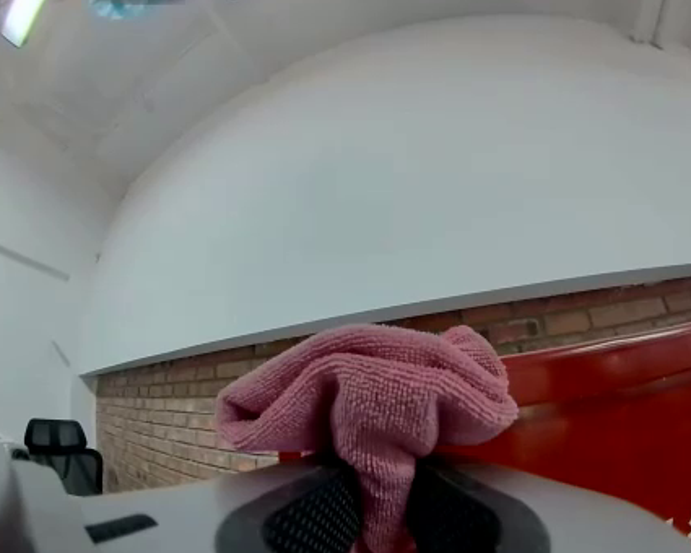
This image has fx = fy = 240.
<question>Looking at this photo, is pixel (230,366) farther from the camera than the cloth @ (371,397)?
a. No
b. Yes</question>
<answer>b.</answer>
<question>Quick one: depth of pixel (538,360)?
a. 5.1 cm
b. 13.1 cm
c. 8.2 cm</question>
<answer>c.</answer>
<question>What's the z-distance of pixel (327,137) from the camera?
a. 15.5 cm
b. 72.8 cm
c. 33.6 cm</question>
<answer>b.</answer>
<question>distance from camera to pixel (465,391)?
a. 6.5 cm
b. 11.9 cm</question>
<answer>a.</answer>
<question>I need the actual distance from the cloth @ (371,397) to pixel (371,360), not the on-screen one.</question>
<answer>1.1 cm</answer>
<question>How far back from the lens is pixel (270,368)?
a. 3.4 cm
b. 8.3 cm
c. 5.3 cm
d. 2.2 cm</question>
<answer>b.</answer>
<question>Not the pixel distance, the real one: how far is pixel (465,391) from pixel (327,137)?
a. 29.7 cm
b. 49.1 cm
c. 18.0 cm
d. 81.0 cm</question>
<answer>d.</answer>
